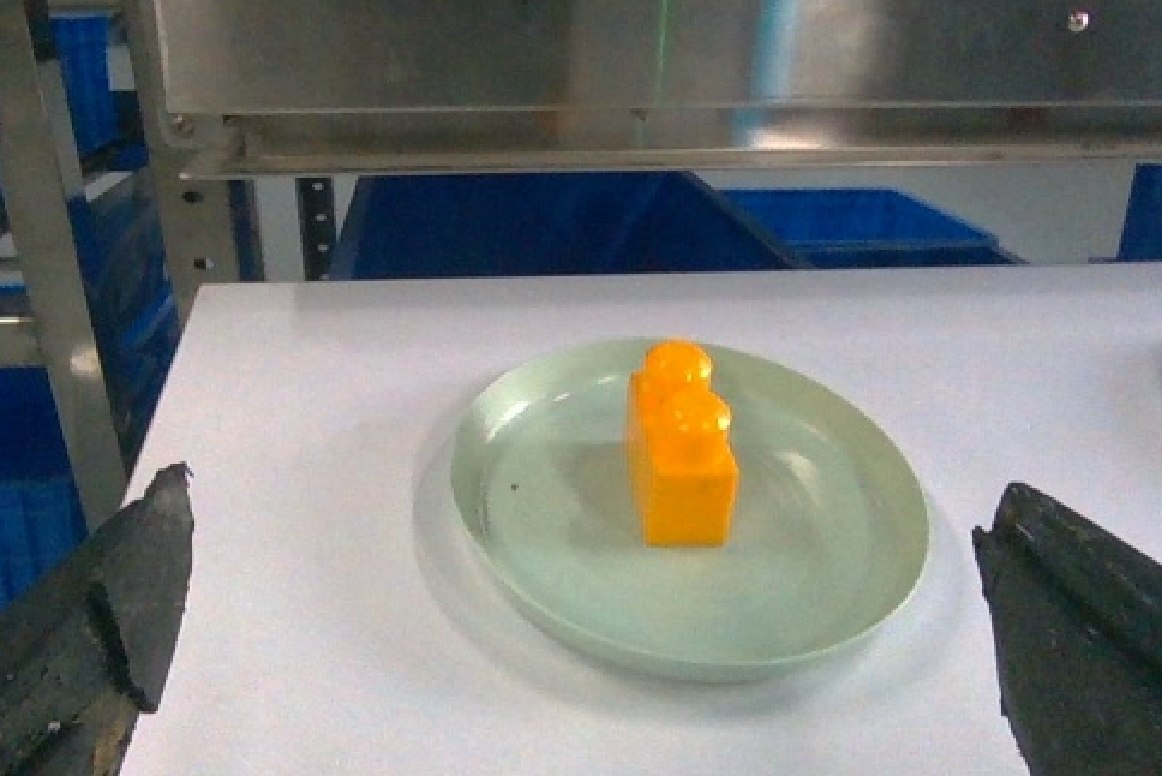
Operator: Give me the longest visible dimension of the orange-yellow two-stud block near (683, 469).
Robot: 7.5 cm
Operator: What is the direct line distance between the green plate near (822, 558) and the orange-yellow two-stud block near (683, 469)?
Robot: 6.6 cm
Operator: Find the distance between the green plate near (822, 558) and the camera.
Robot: 35.7 cm
